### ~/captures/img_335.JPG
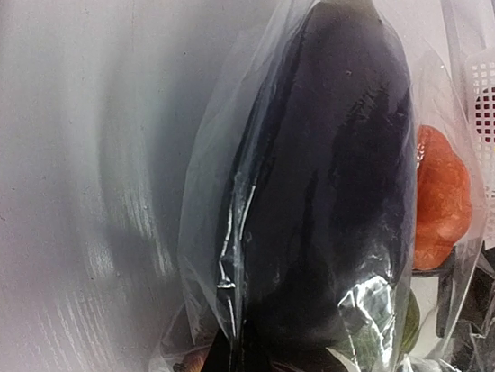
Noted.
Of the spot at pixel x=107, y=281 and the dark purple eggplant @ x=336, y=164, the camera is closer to the dark purple eggplant @ x=336, y=164.
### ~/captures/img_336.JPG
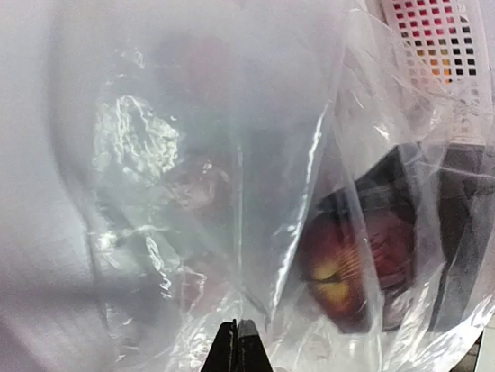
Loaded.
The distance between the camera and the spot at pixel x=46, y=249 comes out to 2.8 in.
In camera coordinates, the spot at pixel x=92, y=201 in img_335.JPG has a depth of 4.3 in.
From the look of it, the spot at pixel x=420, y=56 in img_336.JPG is 10.4 in from the camera.
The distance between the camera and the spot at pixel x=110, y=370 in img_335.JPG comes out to 4.6 in.
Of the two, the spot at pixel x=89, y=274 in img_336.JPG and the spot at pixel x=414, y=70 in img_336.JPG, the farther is the spot at pixel x=414, y=70 in img_336.JPG.
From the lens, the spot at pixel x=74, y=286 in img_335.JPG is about 4.2 in away.
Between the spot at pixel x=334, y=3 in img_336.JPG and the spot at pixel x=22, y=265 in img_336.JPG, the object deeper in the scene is the spot at pixel x=334, y=3 in img_336.JPG.
